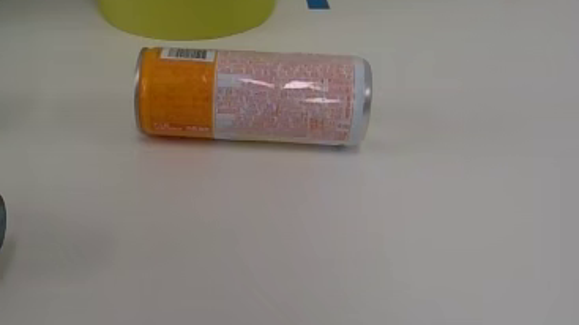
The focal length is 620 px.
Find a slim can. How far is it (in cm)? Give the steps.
Position in the image: (256, 95)
Endpoints: (136, 91), (369, 103)
Size in pixels = sqrt((369 - 136)**2 + (103 - 91)**2) = 233 px
Physical size ~ 13.0 cm
Distance from the camera = focal length * physical size / size in pixels = 620 * 13.0 / 233 = 34.6 cm
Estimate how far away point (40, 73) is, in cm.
45.2
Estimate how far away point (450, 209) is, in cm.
32.9
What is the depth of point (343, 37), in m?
0.499
